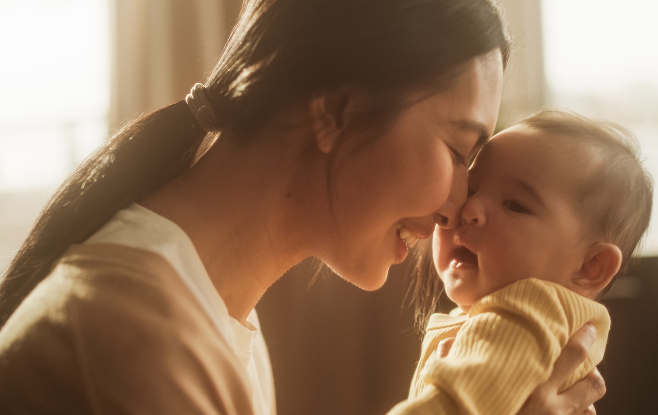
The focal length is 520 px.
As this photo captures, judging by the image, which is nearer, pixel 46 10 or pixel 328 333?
pixel 328 333

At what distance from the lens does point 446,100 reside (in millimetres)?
860

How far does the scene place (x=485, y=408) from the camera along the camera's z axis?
74cm

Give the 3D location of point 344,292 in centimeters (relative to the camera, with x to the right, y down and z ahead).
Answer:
(5, 29, 177)

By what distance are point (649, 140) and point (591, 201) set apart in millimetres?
1413

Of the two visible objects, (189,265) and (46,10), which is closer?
(189,265)

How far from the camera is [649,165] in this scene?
70.9 inches

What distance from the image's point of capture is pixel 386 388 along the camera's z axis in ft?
5.68

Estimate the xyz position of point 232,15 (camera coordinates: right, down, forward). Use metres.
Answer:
(-0.42, -0.84, 2.25)

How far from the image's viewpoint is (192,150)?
0.96m

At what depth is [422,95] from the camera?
852 mm

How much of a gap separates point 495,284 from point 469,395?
0.26 meters

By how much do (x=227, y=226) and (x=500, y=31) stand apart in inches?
23.3

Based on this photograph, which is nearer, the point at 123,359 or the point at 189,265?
the point at 123,359

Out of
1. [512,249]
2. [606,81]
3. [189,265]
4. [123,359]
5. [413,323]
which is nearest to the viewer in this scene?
[123,359]

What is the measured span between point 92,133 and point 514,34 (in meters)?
1.90

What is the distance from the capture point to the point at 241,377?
75cm

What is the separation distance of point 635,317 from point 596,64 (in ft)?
3.40

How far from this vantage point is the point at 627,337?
1746 mm

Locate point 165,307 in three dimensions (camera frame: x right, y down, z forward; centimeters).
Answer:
(-22, 13, 69)

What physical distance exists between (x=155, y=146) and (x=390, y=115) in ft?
1.37

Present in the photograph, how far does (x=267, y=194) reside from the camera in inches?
35.2

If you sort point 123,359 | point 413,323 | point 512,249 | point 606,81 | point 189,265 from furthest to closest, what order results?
point 606,81, point 413,323, point 512,249, point 189,265, point 123,359
